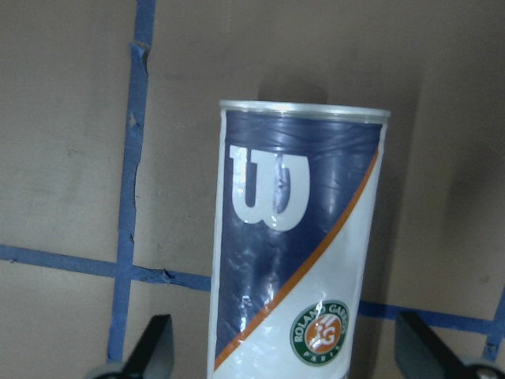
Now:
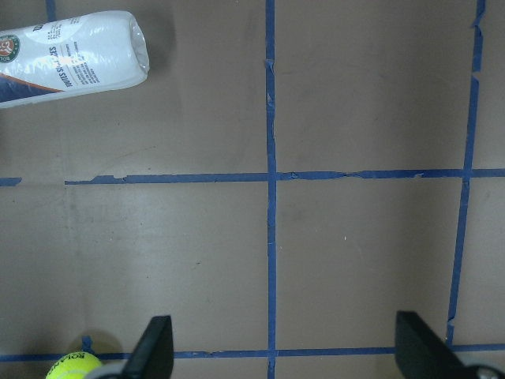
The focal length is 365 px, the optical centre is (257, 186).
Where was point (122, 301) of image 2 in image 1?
out of view
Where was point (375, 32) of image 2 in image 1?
[369, 25]
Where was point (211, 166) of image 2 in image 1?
[7, 231]
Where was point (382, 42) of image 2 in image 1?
[380, 47]
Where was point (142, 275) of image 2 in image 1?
out of view
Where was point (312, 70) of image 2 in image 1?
[226, 80]
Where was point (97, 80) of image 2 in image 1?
out of view
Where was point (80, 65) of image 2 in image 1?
out of view
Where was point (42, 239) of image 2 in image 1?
out of view
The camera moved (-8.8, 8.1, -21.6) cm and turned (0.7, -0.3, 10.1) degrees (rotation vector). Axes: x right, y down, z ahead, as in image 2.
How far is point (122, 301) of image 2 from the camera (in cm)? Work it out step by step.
In image 1: out of view, so can't triangulate
Depth ≈ 47.0 cm
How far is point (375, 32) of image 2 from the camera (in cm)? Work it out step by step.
In image 1: (369, 25)
Lens distortion: small
Corrected for the turn = (369, 25) rotated by (-0.7, 0.3, -10.1) degrees = (341, 13)
Parallax in x = 341 − 375 = -34 px
Pixels from centre = 341 − 257 = 84 px
Depth = (focal length × move right − pixels from centre × move ahead) ÷ parallax = (365 × (-8.8) − 84 × (-21.6)) ÷ (-34) = (-3212 − (-1814.4)) ÷ (-34) = -1397.6 ÷ (-34) = 41.1 cm
